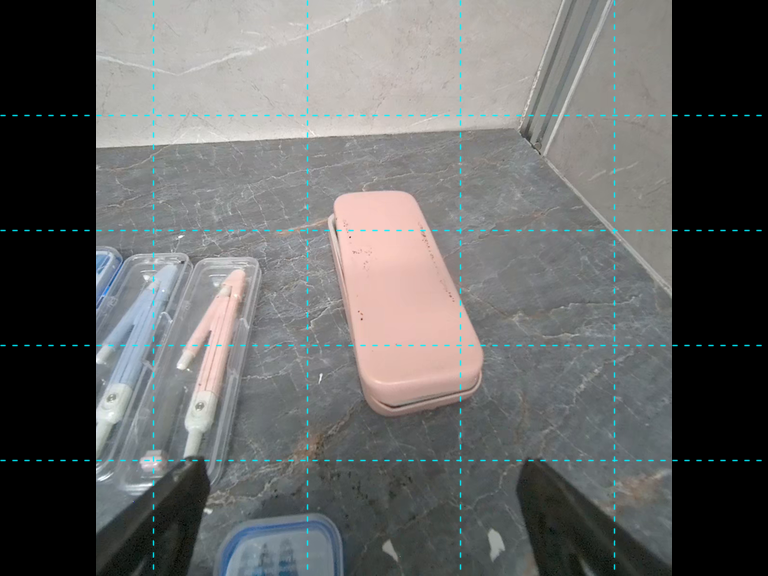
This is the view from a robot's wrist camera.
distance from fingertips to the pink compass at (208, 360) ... 5.5 inches
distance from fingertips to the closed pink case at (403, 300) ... 4.5 inches
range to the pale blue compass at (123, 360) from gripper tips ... 7.0 inches
